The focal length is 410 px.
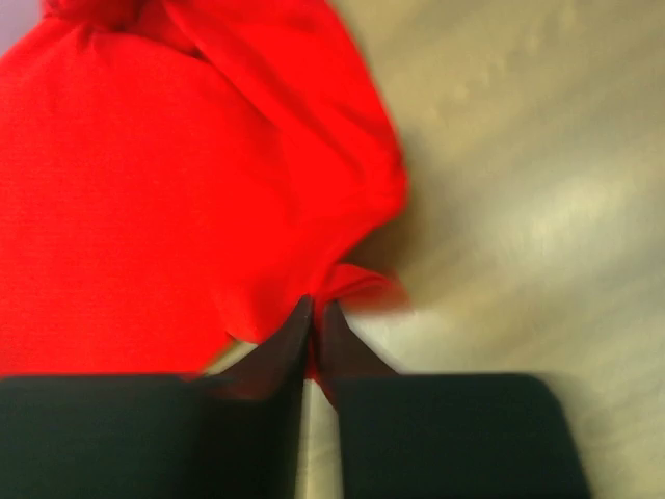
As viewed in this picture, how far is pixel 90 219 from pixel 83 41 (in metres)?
0.172

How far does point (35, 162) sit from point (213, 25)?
226 millimetres

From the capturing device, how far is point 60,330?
1.255 ft

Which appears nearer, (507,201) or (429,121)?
(507,201)

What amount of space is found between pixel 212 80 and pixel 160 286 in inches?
7.09

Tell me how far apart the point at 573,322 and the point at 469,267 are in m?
0.066

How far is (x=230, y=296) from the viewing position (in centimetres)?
31.8

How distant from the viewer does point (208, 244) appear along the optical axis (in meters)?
0.338

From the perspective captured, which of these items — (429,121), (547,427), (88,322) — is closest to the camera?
(547,427)

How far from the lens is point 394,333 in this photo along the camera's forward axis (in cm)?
28.0

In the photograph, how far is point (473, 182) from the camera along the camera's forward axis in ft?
0.868

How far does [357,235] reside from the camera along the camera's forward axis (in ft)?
0.913

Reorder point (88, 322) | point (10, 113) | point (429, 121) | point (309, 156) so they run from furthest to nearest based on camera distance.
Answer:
point (10, 113) → point (88, 322) → point (309, 156) → point (429, 121)

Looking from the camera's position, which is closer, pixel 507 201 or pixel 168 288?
pixel 507 201

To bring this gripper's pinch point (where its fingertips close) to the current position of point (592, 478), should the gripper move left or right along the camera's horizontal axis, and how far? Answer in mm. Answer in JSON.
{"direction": "right", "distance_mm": 24}

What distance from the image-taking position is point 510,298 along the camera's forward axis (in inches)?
9.85

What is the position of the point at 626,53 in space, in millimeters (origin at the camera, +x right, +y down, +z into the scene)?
(168, -114, 233)

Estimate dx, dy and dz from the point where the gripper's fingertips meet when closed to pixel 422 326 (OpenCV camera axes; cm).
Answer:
(6.4, 3.1, 12.4)

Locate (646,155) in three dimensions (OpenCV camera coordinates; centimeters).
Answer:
(17.4, -5.4, 22.5)

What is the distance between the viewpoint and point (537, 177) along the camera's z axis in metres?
0.248

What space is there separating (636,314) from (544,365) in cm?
5.6

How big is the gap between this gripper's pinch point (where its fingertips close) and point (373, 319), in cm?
14.5

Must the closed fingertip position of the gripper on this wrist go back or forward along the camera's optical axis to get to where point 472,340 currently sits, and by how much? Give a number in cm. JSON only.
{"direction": "forward", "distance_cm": 10.9}

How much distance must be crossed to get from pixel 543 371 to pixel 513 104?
16.6 cm

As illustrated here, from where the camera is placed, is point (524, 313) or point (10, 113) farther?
point (10, 113)

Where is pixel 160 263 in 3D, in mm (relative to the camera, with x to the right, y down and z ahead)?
(-152, 10, 353)

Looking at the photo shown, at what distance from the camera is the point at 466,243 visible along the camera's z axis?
26.4 centimetres
